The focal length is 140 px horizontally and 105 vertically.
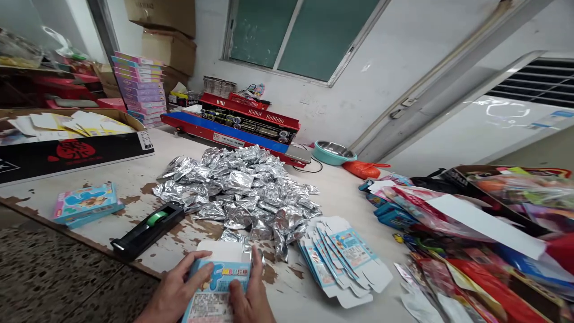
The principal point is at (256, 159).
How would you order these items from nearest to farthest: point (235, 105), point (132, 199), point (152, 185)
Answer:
point (132, 199), point (152, 185), point (235, 105)

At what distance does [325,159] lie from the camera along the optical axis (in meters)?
1.03

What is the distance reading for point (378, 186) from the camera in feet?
2.50

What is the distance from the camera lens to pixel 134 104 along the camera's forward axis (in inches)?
30.30

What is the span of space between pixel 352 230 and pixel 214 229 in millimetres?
454

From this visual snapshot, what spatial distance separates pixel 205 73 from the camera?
198.2cm

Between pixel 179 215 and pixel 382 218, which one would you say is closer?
pixel 179 215

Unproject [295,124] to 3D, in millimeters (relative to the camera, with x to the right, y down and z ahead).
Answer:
(218, -262, 782)

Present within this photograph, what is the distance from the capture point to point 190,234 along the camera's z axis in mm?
398

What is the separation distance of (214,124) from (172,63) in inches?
64.90

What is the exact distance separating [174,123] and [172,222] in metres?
0.74

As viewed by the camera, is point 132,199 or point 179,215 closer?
point 179,215

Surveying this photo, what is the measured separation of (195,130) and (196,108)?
1.816 ft

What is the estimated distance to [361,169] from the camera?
928 mm

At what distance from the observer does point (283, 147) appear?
79.9cm

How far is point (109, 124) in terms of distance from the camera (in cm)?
59.5

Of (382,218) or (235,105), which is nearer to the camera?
(382,218)

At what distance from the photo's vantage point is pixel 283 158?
734 mm

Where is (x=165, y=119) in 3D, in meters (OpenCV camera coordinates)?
(-0.549, -0.321, 0.840)

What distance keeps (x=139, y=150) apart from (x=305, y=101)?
1949 mm

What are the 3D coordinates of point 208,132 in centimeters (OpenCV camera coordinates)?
(-27.3, -20.5, 79.1)

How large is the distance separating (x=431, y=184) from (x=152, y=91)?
6.031ft

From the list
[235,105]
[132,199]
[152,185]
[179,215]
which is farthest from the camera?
[235,105]
